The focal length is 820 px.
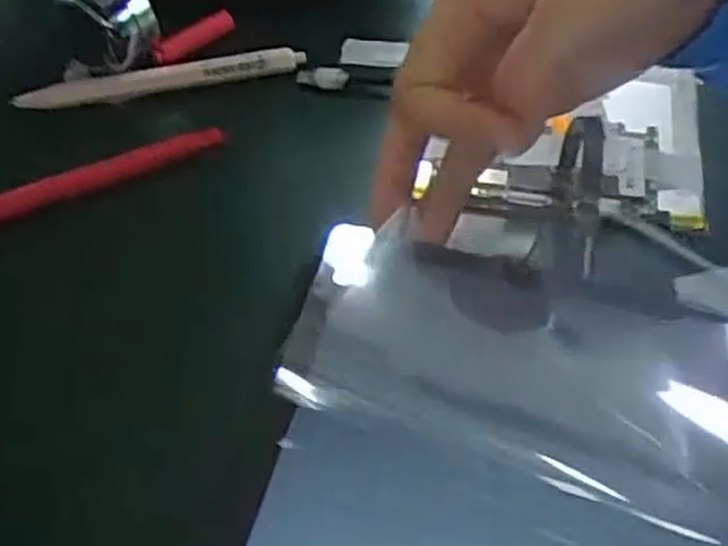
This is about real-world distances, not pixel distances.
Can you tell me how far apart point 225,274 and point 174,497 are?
119 millimetres

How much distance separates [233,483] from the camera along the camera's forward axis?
1.435ft

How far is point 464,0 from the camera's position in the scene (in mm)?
250

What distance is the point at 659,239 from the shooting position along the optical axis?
32.2 cm

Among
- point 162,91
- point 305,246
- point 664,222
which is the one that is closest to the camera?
point 664,222

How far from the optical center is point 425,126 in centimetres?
25.9

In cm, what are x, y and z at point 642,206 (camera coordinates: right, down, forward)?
(11.2, -2.7, 33.1)

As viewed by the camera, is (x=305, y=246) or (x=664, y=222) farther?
(x=305, y=246)

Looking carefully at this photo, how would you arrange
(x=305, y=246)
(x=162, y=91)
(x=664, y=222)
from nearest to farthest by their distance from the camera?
(x=664, y=222) < (x=162, y=91) < (x=305, y=246)

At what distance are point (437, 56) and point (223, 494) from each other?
10.87 inches

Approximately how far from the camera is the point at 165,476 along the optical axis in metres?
0.428

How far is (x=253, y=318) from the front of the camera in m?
0.447

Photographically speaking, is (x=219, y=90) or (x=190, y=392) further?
(x=190, y=392)

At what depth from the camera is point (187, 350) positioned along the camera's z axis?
0.442 metres

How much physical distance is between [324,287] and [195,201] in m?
0.184

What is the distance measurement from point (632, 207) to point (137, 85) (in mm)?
235

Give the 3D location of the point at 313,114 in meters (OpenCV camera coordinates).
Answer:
(-0.025, -0.077, 0.402)

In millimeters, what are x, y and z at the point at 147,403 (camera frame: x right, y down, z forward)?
(-114, 69, 432)

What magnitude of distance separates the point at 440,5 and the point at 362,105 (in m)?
0.146

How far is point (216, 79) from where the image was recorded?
398 mm

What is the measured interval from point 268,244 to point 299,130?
6.5 centimetres

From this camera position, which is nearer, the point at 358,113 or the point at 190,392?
the point at 358,113

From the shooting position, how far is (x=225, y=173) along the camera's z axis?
41.8 centimetres
